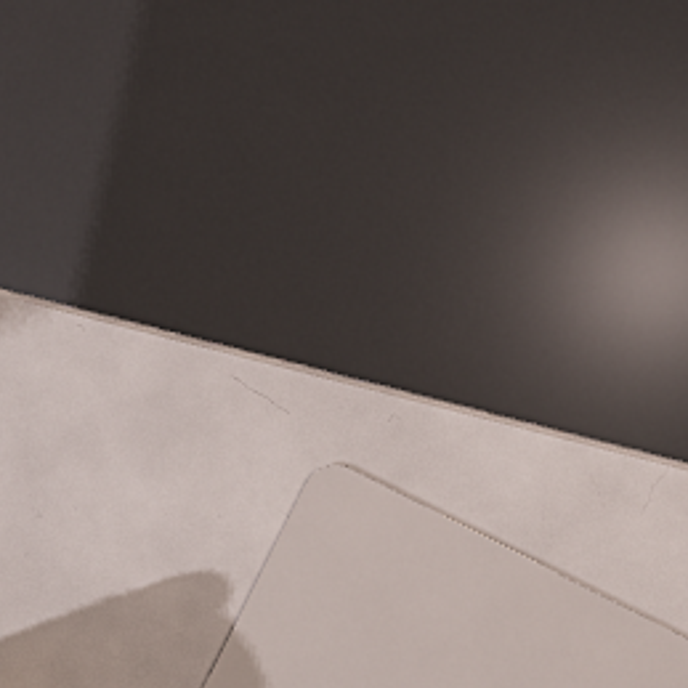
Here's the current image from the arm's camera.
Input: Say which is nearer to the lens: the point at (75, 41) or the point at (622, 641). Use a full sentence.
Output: The nearer to the camera, of the point at (75, 41) and the point at (622, 641), is the point at (622, 641).
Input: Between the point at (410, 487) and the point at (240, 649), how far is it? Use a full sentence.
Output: From the point at (240, 649) to the point at (410, 487) it is 8.8cm.
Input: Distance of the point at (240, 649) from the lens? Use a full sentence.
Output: Relative to the camera, the point at (240, 649) sits at a depth of 38.3cm.
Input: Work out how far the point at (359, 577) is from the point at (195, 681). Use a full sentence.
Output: The distance from the point at (359, 577) to the point at (195, 681) is 7.5cm.
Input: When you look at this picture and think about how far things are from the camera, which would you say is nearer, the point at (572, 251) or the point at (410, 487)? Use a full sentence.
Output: Between the point at (572, 251) and the point at (410, 487), the one more in the foreground is the point at (410, 487).
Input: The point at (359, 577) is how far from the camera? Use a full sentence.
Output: Looking through the camera, the point at (359, 577) is about 38.1cm away.
